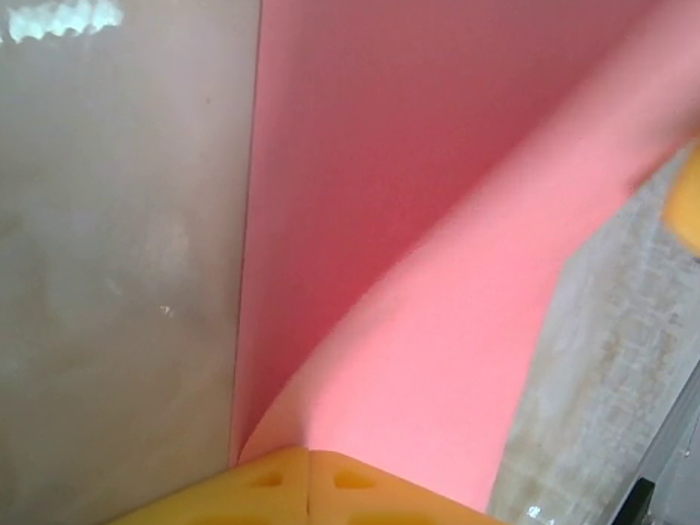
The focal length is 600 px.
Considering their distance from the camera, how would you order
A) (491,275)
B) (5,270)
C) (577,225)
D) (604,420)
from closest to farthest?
1. (5,270)
2. (491,275)
3. (577,225)
4. (604,420)

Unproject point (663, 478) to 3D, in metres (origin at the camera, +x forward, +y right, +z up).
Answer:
(0.524, 0.267, -0.185)

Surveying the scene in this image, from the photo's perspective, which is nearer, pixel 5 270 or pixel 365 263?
pixel 5 270

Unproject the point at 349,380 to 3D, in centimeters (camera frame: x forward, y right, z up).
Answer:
(9.6, 0.0, -1.9)

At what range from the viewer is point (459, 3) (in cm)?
8.5

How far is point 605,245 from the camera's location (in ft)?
0.622

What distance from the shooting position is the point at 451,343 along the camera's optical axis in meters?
0.122

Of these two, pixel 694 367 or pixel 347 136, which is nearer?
pixel 347 136

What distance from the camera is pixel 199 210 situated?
2.52 inches

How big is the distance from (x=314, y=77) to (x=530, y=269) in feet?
0.297

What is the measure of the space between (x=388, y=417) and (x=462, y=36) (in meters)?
0.066

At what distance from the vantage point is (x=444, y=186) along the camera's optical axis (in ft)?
0.320

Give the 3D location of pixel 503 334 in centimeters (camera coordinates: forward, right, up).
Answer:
(14.5, 3.6, -1.7)

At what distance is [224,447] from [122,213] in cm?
3.7

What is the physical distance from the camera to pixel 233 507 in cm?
7.1

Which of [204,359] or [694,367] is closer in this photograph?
[204,359]

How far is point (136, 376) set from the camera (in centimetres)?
6.4

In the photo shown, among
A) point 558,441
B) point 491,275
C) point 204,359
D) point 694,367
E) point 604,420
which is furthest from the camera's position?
point 694,367

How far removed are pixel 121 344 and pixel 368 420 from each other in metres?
0.056

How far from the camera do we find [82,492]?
0.063 metres

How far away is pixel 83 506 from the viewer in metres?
0.064

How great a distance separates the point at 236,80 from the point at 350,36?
0.018m
